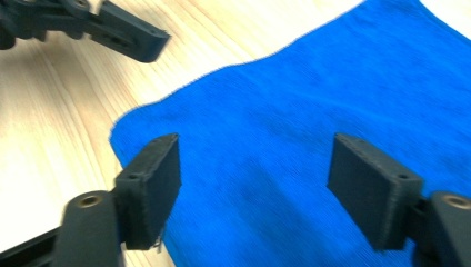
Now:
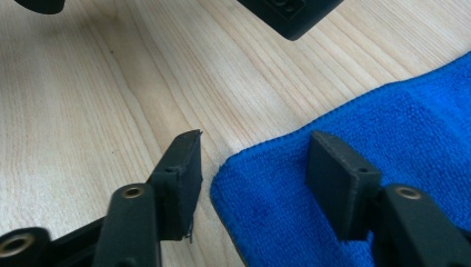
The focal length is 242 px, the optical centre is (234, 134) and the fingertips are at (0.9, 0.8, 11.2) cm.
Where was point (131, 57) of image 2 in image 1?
[66, 66]
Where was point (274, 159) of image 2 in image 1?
[150, 116]
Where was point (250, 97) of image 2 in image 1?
[144, 84]
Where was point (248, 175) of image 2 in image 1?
[133, 127]
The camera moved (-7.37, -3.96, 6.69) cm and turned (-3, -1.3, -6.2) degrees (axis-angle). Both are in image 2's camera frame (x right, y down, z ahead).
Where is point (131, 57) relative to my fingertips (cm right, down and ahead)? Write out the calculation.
In image 1: (66, 66)
Lens distortion: small
With the camera's turn undone = (66, 66) rotated by (3, 1.3, 6.2) degrees = (80, 36)
Disparity in x = 80 - 131 = -51 px
Pixels from centre = 80 - 234 = -154 px
Depth = (focal length · move right - pixels from centre · move ahead) / disparity = (242 · (-7.37) - (-154) · 6.69) / (-51) = (-1783.54 - (-1030.26)) / (-51) = -753.28 / (-51) = 14.8 cm
Right of the camera = (x - centre x) · depth / focal length = (131 - 234) · 14.8 / 242 = -6.3 cm
Down from the camera = (y - centre y) · depth / focal length = (57 - 134) · 14.8 / 242 = -4.7 cm
From the fingertips = (right, down, depth) - fingertips = (-6.3, -4.7, 14.8) - (0.9, 0.8, 11.2) = (-7.2, -5.5, 3.6) cm
Between the fingers? no
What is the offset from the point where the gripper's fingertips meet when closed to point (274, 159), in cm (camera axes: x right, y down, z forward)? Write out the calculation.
In image 1: (150, 116)
Lens distortion: small
With the camera's turn undone = (150, 116) rotated by (3, 1.3, 6.2) degrees = (159, 95)
Disparity in x = 159 - 274 = -115 px
Pixels from centre = 159 - 234 = -75 px
Depth = (focal length · move right - pixels from centre · move ahead) / disparity = (242 · (-7.37) - (-75) · 6.69) / (-115) = (-1783.54 - (-501.75)) / (-115) = -1281.79 / (-115) = 11.1 cm
Right of the camera = (x - centre x) · depth / focal length = (274 - 234) · 11.1 / 242 = 1.8 cm
Down from the camera = (y - centre y) · depth / focal length = (159 - 134) · 11.1 / 242 = 1.1 cm
From the fingertips = (right, down, depth) - fingertips = (1.8, 1.1, 11.1) - (0.9, 0.8, 11.2) = (0.9, 0.3, -0.1) cm
Between the fingers? yes
